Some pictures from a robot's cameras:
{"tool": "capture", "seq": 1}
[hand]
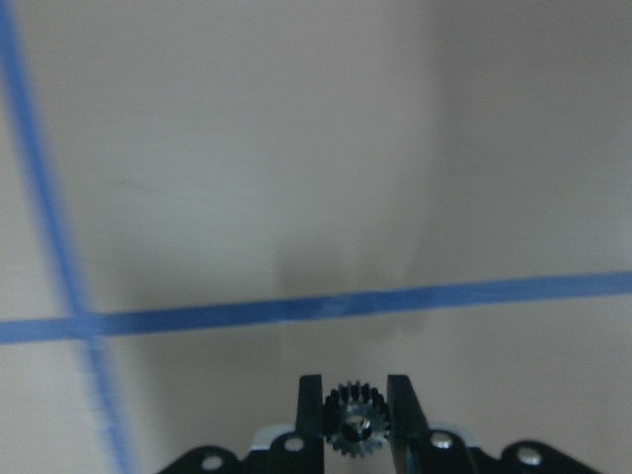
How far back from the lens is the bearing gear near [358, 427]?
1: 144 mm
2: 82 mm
1
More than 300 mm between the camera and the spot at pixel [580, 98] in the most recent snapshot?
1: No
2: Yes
1
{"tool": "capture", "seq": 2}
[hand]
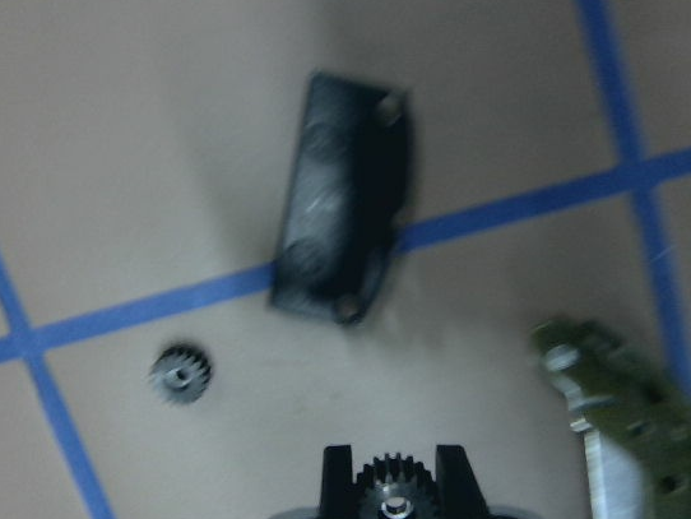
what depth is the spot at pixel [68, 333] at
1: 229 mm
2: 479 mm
1
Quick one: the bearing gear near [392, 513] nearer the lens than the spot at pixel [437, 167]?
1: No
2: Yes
2
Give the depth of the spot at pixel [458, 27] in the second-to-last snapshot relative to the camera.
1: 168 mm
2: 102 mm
1
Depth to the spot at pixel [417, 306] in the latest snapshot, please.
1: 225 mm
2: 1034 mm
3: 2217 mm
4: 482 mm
1
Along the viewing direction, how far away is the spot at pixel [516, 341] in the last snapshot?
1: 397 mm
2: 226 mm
2
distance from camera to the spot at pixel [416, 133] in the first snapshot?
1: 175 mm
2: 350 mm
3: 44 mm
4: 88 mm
1
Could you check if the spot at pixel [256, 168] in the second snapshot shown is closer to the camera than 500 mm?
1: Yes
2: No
1
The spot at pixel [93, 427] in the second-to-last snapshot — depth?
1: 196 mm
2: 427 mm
1
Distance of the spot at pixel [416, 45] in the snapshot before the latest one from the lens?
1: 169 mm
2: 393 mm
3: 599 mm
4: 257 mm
1
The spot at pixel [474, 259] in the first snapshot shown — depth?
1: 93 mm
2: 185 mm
2
